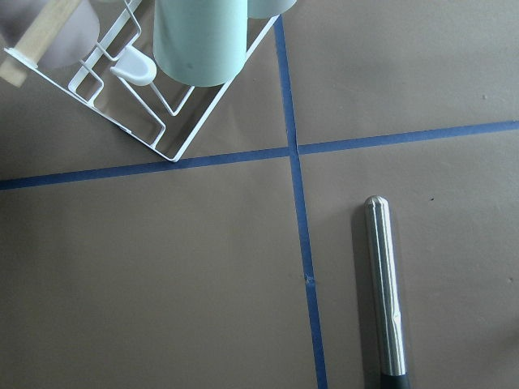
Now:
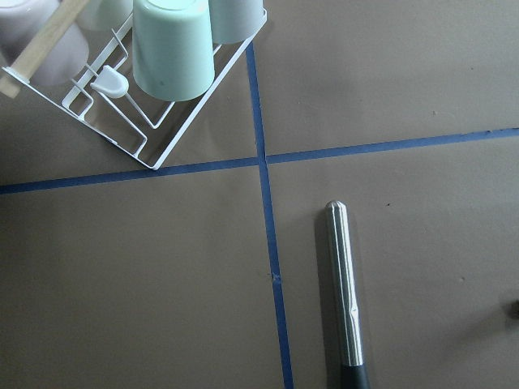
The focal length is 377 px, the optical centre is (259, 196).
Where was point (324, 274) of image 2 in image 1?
[362, 276]
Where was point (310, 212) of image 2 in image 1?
[347, 208]
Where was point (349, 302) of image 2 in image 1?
[392, 307]
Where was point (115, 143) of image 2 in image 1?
[129, 132]
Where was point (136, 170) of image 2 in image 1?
[153, 162]
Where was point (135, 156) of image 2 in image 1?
[153, 146]
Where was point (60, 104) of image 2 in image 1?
[67, 88]
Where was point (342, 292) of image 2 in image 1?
[383, 296]
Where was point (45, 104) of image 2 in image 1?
[50, 90]
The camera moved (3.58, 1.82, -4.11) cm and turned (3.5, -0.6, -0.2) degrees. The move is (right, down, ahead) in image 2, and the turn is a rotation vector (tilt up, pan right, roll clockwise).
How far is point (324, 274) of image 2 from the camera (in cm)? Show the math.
Same point in image 1: (362, 276)
Lens distortion: small
With the camera's turn undone = (362, 276) rotated by (-3.5, 0.6, 0.2) degrees = (368, 301)
Shift in x = 368 − 324 = 44 px
Pixels from centre = 368 − 259 = 109 px
Depth = (focal length × move right − pixels from centre × move ahead) / shift = (377 × 3.58 − 109 × (-4.11)) / 44 = (1349.66 − (-447.99)) / 44 = 1797.65 / 44 = 40.9 cm
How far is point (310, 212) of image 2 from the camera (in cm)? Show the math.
Same point in image 1: (347, 208)
Lens distortion: small
With the camera's turn undone = (347, 208) rotated by (-3.5, 0.6, 0.2) degrees = (351, 232)
Shift in x = 351 − 310 = 41 px
Pixels from centre = 351 − 259 = 92 px
Depth = (focal length × move right − pixels from centre × move ahead) / shift = (377 × 3.58 − 92 × (-4.11)) / 41 = (1349.66 − (-378.12)) / 41 = 1727.78 / 41 = 42.1 cm
